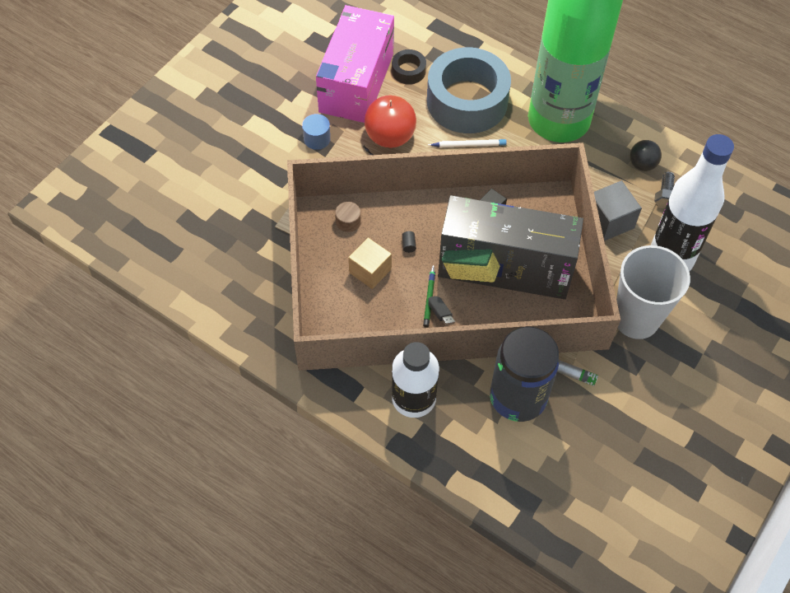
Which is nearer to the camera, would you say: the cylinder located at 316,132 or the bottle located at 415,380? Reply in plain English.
The bottle is nearer.

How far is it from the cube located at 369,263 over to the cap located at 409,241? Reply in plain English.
Around 0.07 m, point to point.

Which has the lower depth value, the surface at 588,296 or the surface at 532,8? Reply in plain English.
The surface at 588,296, it seems.

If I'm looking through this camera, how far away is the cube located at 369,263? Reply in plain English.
About 1.33 m from the camera.

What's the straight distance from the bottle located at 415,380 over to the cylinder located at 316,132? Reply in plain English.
The distance is about 0.42 m.

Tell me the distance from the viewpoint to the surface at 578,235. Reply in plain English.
The depth is 1.28 m.

